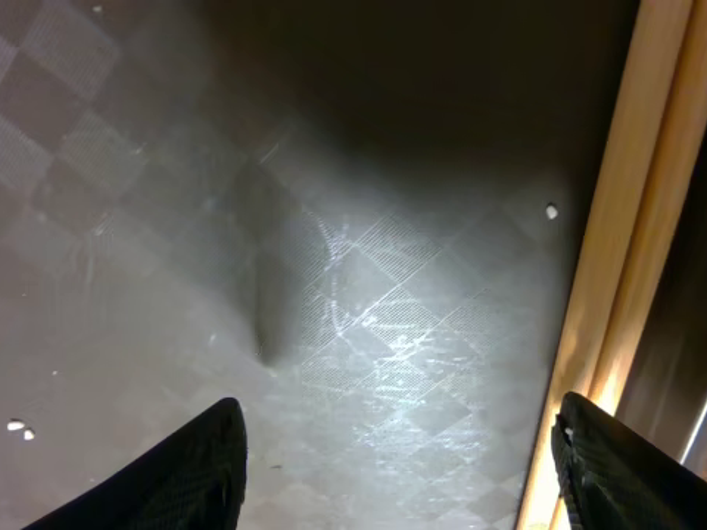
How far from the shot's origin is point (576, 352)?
0.316ft

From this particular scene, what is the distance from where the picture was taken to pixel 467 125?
8.0cm

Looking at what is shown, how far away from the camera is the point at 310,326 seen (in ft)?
0.343

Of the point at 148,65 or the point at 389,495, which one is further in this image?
the point at 389,495

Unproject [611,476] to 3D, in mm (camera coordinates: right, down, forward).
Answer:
(36, 30, 64)

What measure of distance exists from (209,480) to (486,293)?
0.061 metres

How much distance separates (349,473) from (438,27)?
0.355 ft

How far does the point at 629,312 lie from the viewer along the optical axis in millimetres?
89

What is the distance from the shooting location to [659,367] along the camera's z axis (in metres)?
0.097

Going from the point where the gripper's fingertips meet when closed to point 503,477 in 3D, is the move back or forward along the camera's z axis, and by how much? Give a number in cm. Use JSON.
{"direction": "forward", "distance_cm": 2.9}

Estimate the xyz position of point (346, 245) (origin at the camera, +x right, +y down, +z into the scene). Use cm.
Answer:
(-0.1, -0.4, 9.4)

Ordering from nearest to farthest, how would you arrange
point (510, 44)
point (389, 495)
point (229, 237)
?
point (510, 44)
point (229, 237)
point (389, 495)

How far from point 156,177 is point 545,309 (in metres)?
0.080

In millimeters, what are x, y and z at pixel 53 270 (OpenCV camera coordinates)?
(-62, 1, 104)

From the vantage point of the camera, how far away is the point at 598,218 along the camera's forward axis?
8.2cm

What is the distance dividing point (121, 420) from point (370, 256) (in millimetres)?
80

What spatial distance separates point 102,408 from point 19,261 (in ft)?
0.138

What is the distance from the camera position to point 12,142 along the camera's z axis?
0.091m

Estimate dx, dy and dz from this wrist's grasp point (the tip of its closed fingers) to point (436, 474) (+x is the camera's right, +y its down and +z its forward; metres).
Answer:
(0.015, 0.021, 0.030)

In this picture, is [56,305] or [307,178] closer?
[307,178]

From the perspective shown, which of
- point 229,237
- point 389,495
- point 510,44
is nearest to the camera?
point 510,44

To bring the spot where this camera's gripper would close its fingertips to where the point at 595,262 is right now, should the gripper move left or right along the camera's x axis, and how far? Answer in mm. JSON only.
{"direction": "right", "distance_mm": 38}

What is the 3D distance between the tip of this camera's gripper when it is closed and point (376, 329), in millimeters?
22

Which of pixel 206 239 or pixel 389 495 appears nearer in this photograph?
pixel 206 239

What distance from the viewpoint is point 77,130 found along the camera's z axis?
0.088 m

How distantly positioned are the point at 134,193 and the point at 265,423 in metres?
0.063

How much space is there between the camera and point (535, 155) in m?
0.081
